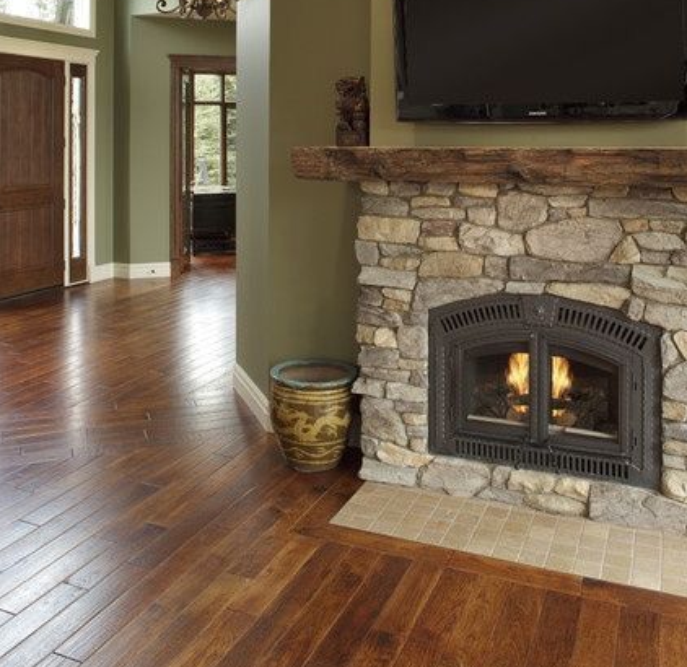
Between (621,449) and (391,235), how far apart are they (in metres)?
1.29

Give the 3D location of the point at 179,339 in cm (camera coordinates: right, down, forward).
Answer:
(-124, 4, 673)

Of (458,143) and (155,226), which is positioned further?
(155,226)

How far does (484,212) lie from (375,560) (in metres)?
1.44

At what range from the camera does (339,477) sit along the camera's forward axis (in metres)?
4.01

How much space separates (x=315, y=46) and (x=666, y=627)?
2.98 metres

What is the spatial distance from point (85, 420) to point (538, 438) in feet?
8.14

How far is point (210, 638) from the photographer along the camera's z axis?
2.68 metres

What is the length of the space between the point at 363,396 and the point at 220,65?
6.77 metres

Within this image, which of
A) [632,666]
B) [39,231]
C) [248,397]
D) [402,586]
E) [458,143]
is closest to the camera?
[632,666]

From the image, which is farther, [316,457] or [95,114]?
[95,114]

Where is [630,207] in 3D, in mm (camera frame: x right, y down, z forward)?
(1093, -480, 3311)

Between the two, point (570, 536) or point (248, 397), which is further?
point (248, 397)

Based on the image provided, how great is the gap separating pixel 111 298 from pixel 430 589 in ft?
19.9

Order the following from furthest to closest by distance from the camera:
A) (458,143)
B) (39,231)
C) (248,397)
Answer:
(39,231) → (248,397) → (458,143)

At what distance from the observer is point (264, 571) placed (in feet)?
10.2

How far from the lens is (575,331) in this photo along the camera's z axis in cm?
350

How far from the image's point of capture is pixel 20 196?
831cm

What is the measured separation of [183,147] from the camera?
9.76 meters

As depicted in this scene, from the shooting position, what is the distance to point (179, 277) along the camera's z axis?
9.70 meters

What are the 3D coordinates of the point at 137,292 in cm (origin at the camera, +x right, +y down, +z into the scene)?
(-202, -41, 875)

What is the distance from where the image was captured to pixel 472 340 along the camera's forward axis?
12.1 ft

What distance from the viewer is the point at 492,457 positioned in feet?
12.2
